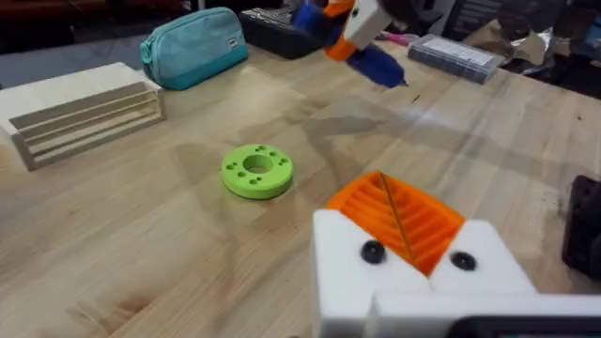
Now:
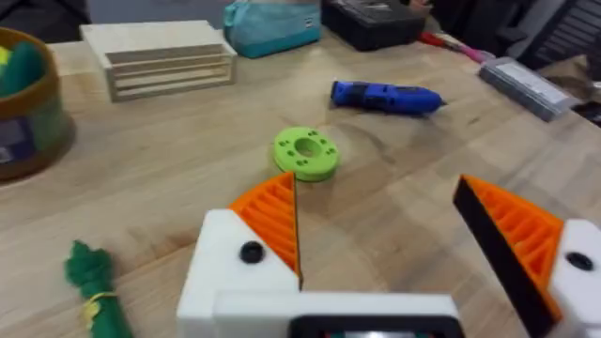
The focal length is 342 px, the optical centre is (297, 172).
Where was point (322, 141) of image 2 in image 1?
[272, 153]
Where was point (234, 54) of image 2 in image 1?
[159, 89]
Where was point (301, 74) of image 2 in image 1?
[236, 94]
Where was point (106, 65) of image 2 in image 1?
[12, 132]
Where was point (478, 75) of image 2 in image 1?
[408, 56]
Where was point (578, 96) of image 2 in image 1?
[502, 54]
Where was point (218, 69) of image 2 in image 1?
[145, 109]
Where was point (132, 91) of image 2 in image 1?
[51, 153]
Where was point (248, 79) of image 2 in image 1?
[181, 111]
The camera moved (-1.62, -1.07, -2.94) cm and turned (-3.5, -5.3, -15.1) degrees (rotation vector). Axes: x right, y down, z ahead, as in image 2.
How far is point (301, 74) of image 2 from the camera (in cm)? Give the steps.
Match in image 1: (236, 94)
Lens distortion: small
Without the rotation = (236, 94) rotated by (3.5, 5.3, 15.1) degrees = (292, 63)
Parallax in y = 63 - 74 = -11 px
Pixels from centre = 63 - 172 = -109 px
Depth = (focal length * move down - pixels from centre * move ahead) / parallax = (342 * (-1.07) - (-109) * (-2.94)) / (-11) = (-365.94 - 320.46) / (-11) = -686.4 / (-11) = 62.4 cm
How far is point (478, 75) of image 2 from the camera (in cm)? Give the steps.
Match in image 1: (408, 56)
Lens distortion: small
Without the rotation = (408, 56) rotated by (3.5, 5.3, 15.1) degrees = (478, 67)
Parallax in y = 67 - 75 = -8 px, too small to triangulate
Estimated depth ~ 81.5 cm
